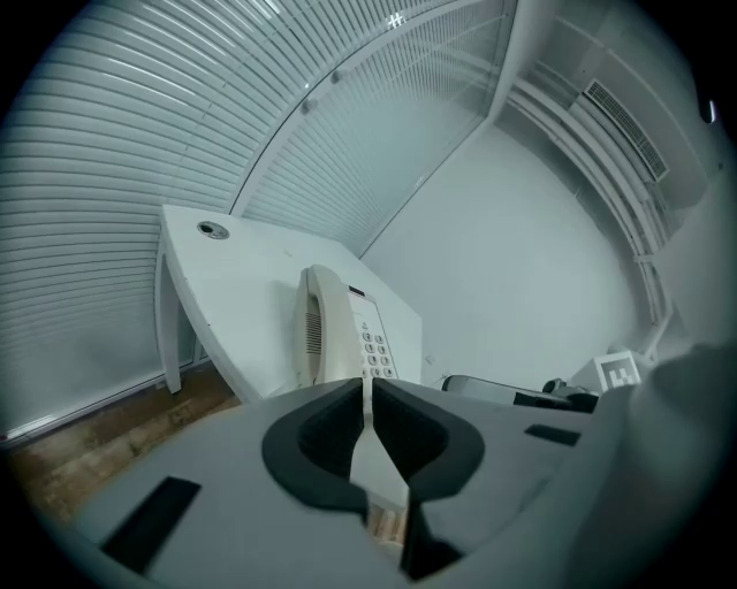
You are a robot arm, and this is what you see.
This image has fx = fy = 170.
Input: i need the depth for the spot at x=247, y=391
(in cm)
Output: 14.6 centimetres, roughly.
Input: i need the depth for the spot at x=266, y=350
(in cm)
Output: 19.4 centimetres, roughly.
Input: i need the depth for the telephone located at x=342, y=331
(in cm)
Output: 18.0 centimetres, roughly.
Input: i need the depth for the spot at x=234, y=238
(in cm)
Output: 31.0 centimetres, roughly.
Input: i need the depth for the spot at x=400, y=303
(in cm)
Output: 80.2 centimetres, roughly.
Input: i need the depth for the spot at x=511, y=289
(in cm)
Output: 118.9 centimetres, roughly.
